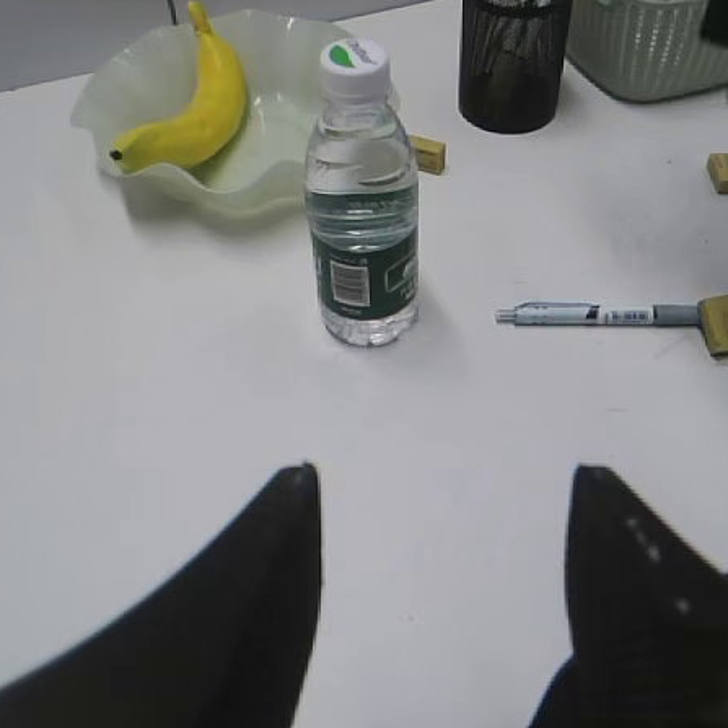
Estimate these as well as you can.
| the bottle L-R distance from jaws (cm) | left by 3.5 |
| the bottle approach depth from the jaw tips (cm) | 27.9 |
